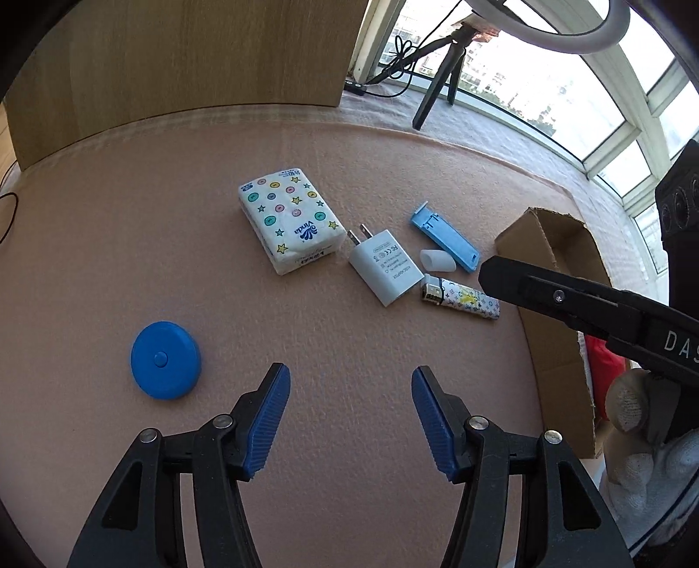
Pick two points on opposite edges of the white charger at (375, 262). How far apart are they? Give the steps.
Physical size ≈ 3.8 cm
Opposite edges: (359, 275), (399, 244)
Apparent size = √((399 − 359)² + (275 − 244)²) = 51 px
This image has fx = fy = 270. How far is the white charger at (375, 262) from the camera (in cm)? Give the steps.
Distance = focal length × physical size / apparent size = 270 × 3.8 / 51 = 20.1 cm
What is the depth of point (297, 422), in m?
0.155
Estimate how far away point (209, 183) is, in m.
0.198
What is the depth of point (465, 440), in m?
0.069
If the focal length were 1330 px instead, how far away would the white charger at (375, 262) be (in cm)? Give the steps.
Distance = focal length × physical size / apparent size = 1330 × 3.8 / 51 = 99.1 cm
